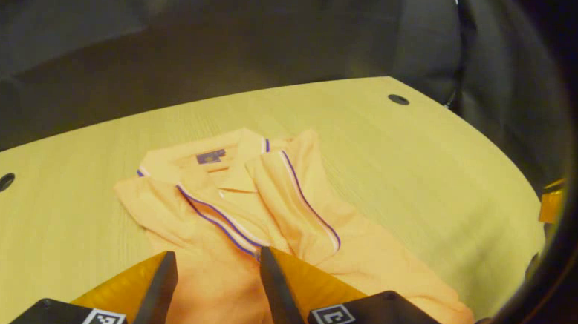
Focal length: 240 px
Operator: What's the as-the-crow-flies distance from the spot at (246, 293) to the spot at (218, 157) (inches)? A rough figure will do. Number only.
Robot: 8
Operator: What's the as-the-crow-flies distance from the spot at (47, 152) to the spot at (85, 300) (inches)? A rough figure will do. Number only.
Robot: 18
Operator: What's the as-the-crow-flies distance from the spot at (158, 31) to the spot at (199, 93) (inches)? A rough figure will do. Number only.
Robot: 7
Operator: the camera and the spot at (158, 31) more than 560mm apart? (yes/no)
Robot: no
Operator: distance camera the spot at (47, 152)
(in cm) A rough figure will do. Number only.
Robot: 29
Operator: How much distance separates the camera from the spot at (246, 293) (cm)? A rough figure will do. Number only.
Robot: 17
